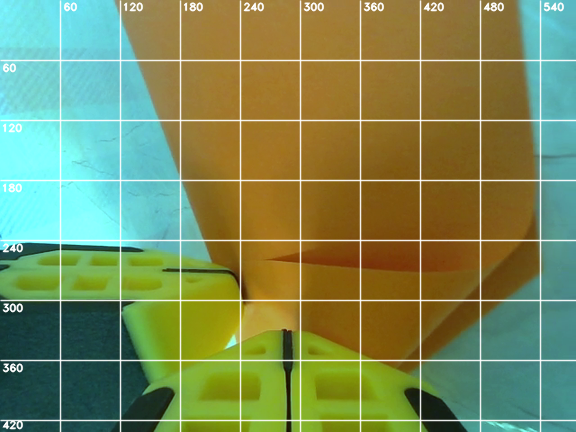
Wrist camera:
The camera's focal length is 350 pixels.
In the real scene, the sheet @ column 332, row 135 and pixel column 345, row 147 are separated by 0.4 cm, point to point.
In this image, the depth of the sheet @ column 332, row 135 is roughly 7.4 cm.
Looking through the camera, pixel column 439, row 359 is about 7.5 cm away.
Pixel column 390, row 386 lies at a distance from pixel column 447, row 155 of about 4.2 cm.
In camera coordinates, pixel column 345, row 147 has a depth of 7.3 cm.
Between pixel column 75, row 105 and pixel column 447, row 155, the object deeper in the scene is pixel column 75, row 105.
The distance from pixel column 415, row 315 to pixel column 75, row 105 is 16.6 cm.
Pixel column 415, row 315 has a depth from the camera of 7.3 cm.
